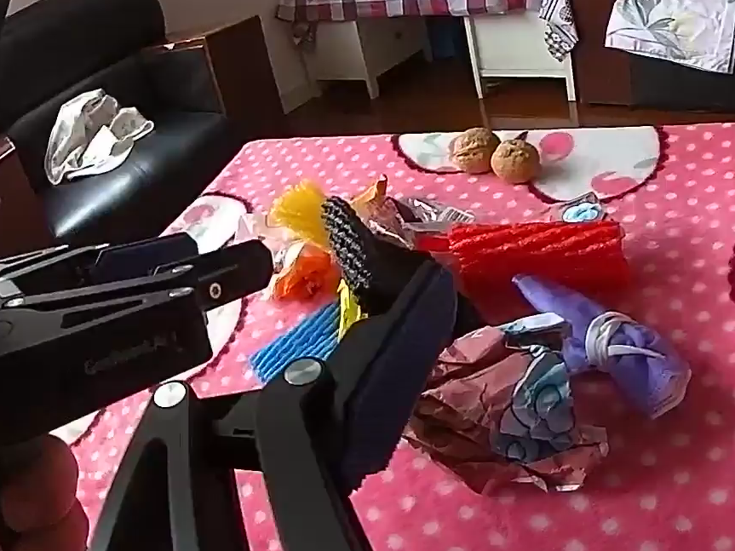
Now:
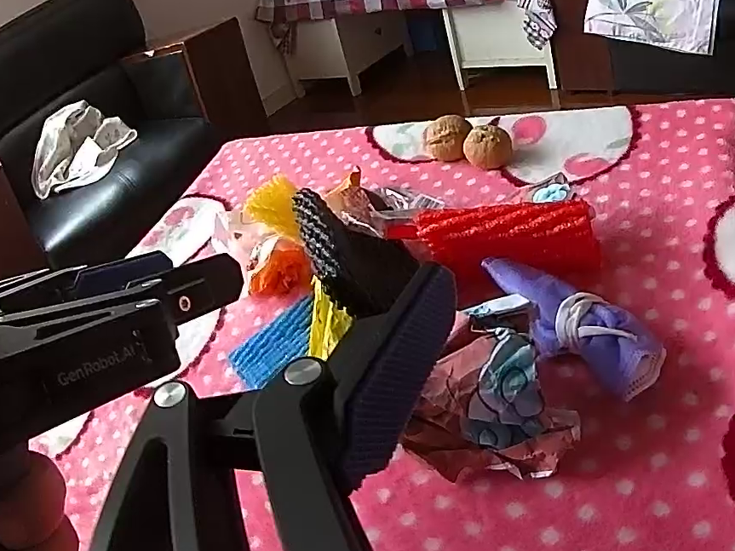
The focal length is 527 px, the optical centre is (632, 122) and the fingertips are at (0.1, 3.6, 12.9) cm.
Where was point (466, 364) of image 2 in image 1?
[500, 379]
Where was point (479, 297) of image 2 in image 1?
[511, 314]
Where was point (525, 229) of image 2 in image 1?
[558, 248]
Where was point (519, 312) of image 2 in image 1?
[553, 330]
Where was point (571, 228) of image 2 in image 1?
[603, 248]
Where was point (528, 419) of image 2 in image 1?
[559, 435]
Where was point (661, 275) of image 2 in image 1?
[687, 296]
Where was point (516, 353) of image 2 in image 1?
[551, 371]
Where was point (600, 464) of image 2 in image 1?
[625, 479]
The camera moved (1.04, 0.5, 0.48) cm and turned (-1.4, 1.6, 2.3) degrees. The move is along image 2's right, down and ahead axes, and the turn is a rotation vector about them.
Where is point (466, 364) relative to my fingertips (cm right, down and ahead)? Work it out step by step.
Same point in image 1: (500, 379)
Lens distortion: too large to triangulate
Depth by eye ≈ 17.0 cm
Right of the camera ≈ -6.0 cm
Down from the camera ≈ 8.8 cm
Offset = (right, down, depth) - fingertips = (-6.0, 8.8, 17.0) - (0.1, 3.6, 12.9) = (-6.1, 5.2, 4.1) cm
Between the fingers? no
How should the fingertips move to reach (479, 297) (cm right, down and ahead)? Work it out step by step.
Same point in image 1: (511, 314)
Lens distortion: too large to triangulate
Depth by eye ≈ 25.6 cm
Right of the camera ≈ -8.0 cm
Down from the camera ≈ 9.1 cm
Offset = (right, down, depth) - fingertips = (-8.0, 9.1, 25.6) - (0.1, 3.6, 12.9) = (-8.1, 5.5, 12.7) cm
Between the fingers? no
